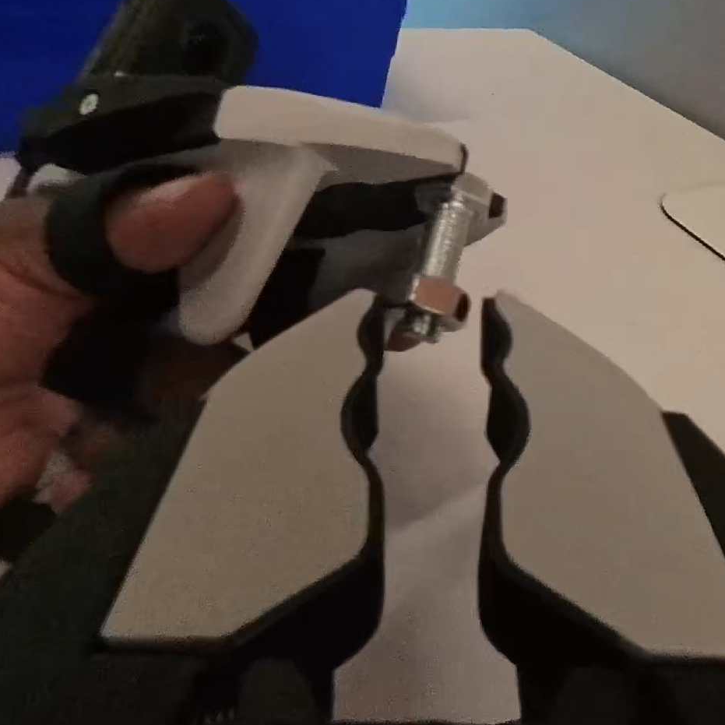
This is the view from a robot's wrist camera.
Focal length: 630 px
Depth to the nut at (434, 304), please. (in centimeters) 12.9 centimeters
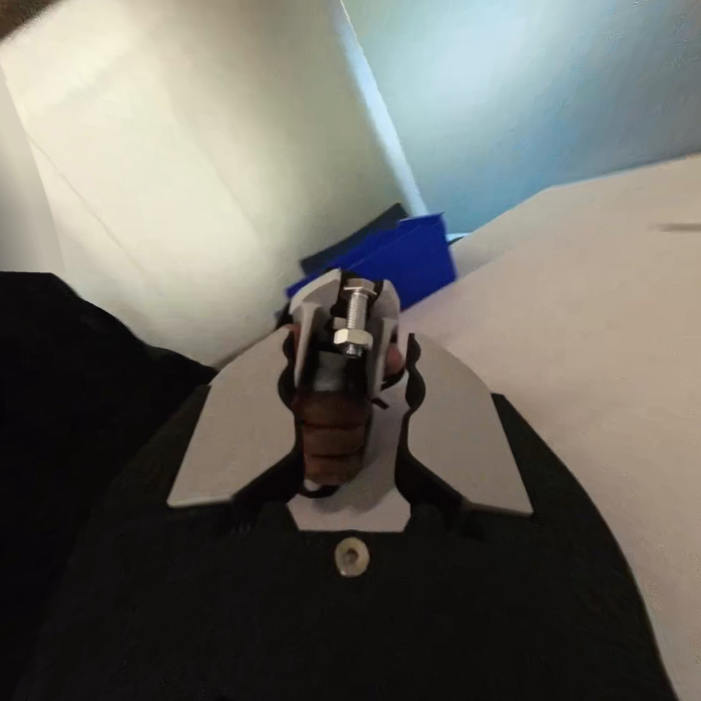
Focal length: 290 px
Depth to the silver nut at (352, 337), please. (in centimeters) 13.5 centimeters
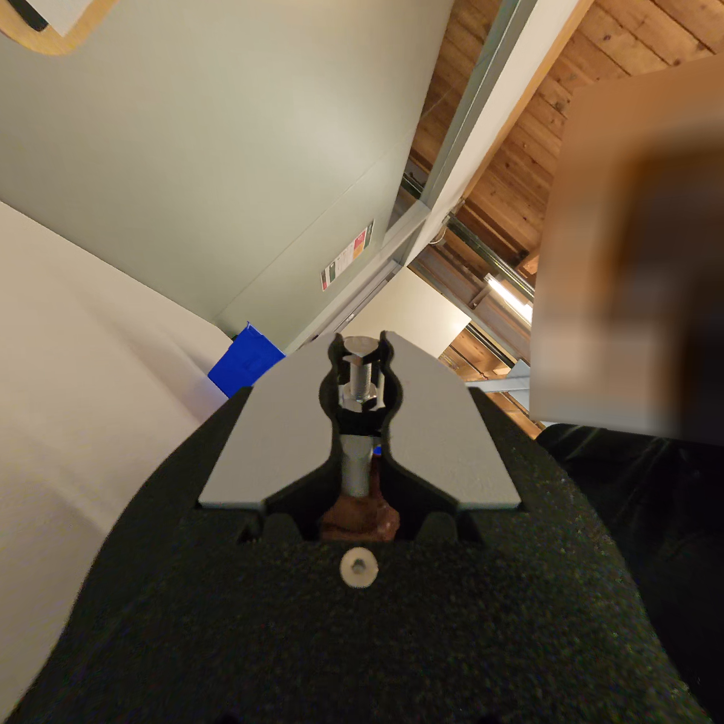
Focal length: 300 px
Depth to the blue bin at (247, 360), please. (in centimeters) 45.2 centimeters
